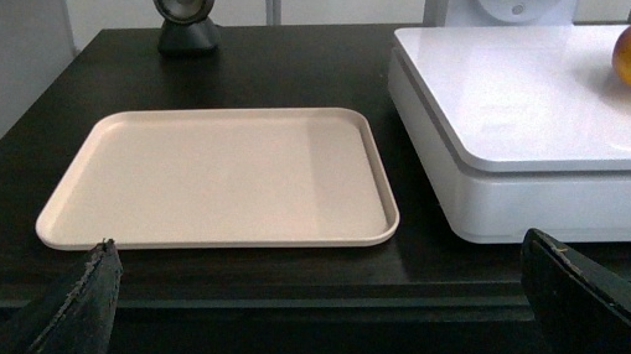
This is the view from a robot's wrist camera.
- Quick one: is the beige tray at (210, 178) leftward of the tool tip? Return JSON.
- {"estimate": true}
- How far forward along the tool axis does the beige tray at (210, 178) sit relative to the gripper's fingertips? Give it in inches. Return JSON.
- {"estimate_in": 12.5}
